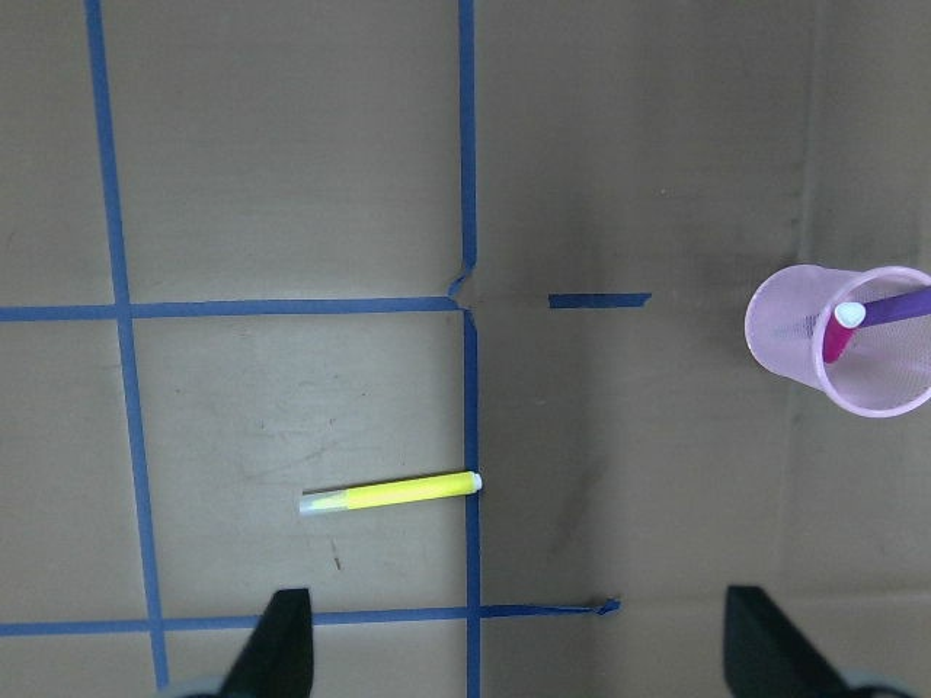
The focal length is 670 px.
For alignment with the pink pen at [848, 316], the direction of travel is right.
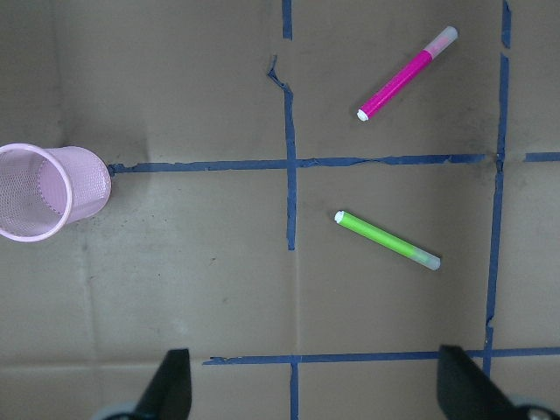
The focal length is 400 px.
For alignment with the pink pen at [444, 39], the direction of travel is right.
